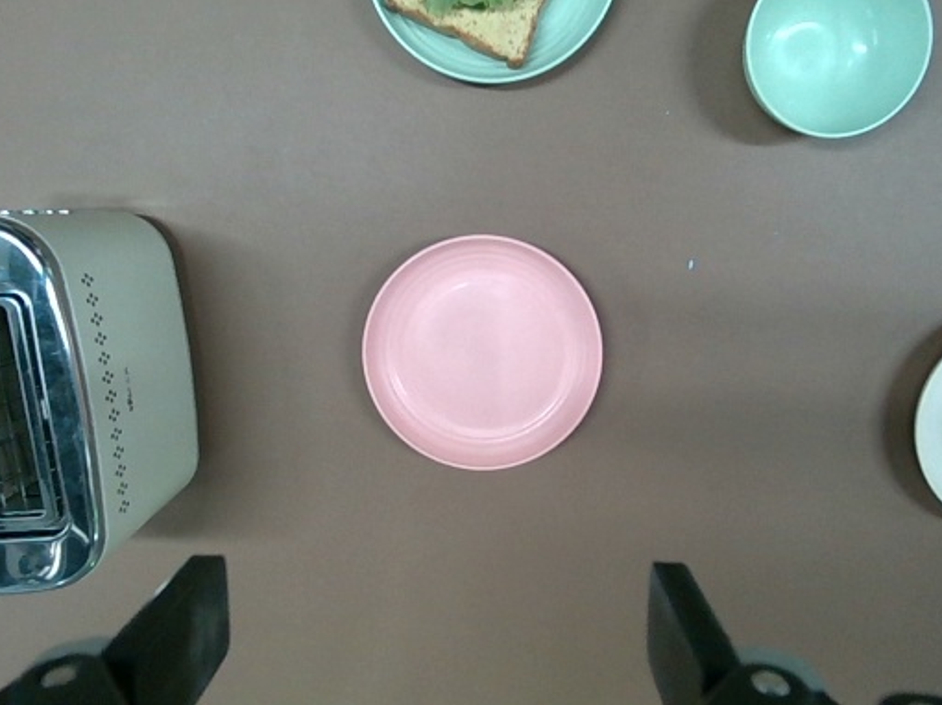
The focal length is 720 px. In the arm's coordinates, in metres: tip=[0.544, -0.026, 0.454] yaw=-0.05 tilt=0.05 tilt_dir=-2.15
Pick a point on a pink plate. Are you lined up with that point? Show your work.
Pink plate: at (481, 333)
Where the gripper would land: (484, 336)
Error right in the picture ≈ -0.003 m
Error up in the picture ≈ 0.003 m
Picture right, in the arm's axes = (cos(yaw), sin(yaw)) = (cos(-0.05), sin(-0.05)) = (0.999, -0.050)
Picture up, in the arm's axes = (-sin(yaw), cos(yaw)) = (0.050, 0.999)
Move = error right × picture right + error up × picture up = -0.003 × (0.999, -0.050) + 0.003 × (0.050, 0.999) = (-0.003, 0.003) m
Goal = tip + move = (0.544, -0.026) + (-0.003, 0.003) = (0.541, -0.023) m
Length of the move = √((-0.003)² + 0.003²) = 0.004 m
Lined up (within 0.02 m)? 0.004 < 0.02, so yes
